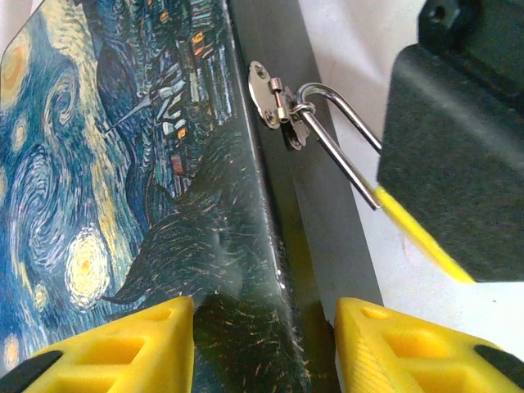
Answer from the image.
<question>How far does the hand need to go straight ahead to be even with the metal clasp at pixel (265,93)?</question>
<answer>Approx. 31mm.</answer>
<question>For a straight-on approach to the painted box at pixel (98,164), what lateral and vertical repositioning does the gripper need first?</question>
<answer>Left by 70mm, up by 26mm.</answer>
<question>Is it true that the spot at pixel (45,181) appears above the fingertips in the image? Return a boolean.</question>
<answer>True.</answer>
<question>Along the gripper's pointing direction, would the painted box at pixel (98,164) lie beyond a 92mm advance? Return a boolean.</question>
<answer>False</answer>
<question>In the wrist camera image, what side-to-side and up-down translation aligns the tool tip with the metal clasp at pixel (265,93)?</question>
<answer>Left by 1mm, up by 58mm.</answer>
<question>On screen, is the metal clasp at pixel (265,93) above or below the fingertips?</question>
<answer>Above.</answer>
